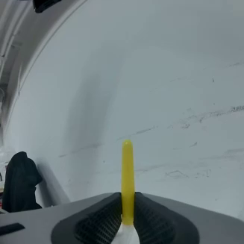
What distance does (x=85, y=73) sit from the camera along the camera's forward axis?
0.499 metres

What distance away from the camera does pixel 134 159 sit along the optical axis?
12.99 inches

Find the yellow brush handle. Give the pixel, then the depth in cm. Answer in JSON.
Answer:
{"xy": [127, 168], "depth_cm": 10.3}

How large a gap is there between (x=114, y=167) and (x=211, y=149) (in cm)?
30.0

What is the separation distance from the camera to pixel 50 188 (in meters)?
0.643

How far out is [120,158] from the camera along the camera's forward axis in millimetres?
358

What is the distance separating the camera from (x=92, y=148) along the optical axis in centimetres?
43.0

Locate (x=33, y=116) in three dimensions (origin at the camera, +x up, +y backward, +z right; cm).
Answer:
(6.9, -85.2, -76.6)

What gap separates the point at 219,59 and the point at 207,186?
1.107ft

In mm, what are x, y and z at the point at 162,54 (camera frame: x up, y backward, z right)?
(211, -317, 122)

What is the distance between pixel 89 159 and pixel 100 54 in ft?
1.468

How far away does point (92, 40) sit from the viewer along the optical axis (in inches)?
19.94

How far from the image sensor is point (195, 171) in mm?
236

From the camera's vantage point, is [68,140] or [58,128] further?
[58,128]

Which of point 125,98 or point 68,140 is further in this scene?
point 68,140

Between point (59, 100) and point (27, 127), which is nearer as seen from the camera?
point (59, 100)

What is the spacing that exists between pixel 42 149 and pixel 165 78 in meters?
0.872

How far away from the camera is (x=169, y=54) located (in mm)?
304
